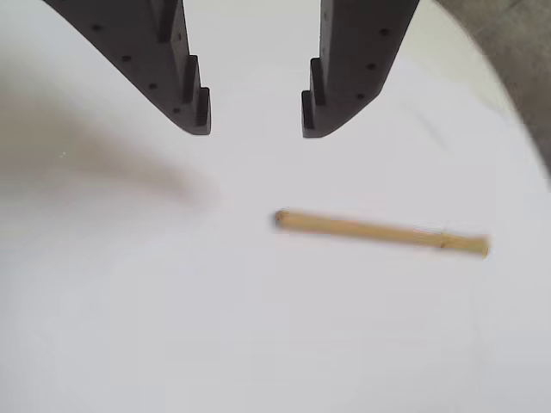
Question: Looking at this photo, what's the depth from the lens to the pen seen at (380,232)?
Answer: Roughly 20.2cm from the viewpoint.

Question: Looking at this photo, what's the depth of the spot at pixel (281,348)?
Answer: Roughly 14.6cm from the viewpoint.

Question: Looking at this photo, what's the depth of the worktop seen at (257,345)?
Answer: Roughly 14.1cm from the viewpoint.

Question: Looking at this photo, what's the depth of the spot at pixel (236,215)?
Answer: Roughly 16.1cm from the viewpoint.

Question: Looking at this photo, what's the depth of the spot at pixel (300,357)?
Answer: Roughly 14.8cm from the viewpoint.

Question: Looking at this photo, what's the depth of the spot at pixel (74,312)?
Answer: Roughly 11.5cm from the viewpoint.

